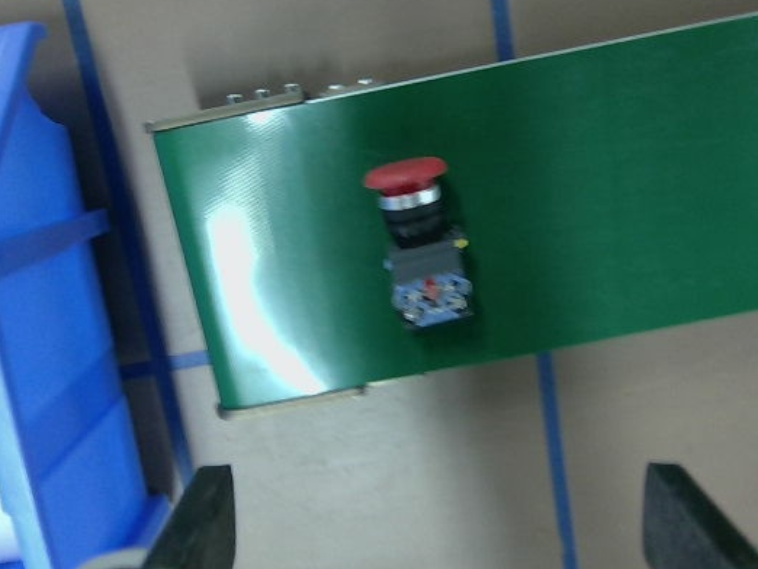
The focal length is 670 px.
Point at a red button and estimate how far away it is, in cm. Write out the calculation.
Position in the image: (407, 176)
Edge pixels: (365, 185), (446, 168)
Size in pixels = √((446 − 365)² + (185 − 168)²) = 83 px
True size ≈ 4.0 cm
Depth = focal length × true size ÷ size in pixels = 670 × 4.0 ÷ 83 = 32.3 cm
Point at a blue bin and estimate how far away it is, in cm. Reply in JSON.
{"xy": [19, 230], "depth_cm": 31.2}
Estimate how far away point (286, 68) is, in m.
0.39
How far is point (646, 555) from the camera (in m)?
0.14
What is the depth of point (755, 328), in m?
0.43
